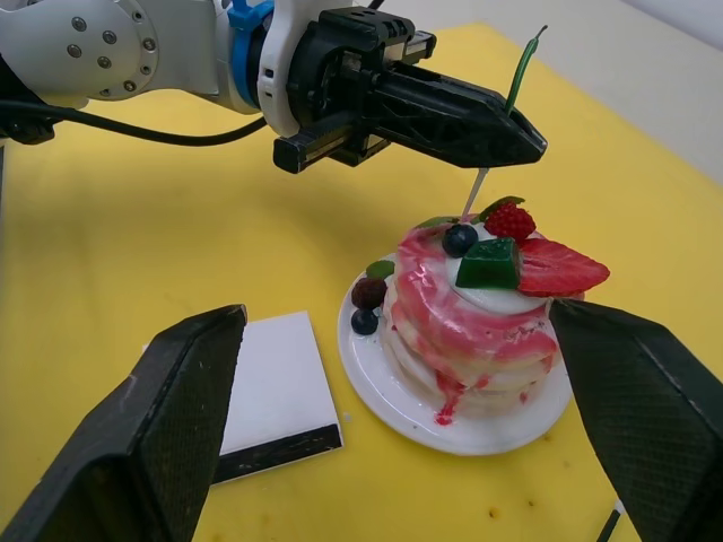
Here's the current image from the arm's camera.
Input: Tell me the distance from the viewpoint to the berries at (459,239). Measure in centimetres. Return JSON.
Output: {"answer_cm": 18.0}
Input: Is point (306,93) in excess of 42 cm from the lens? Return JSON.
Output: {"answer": false}
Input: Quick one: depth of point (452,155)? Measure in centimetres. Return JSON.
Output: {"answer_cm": 18.0}
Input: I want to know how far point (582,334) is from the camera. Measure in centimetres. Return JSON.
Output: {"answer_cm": 8.9}
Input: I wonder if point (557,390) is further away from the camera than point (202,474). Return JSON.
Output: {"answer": true}
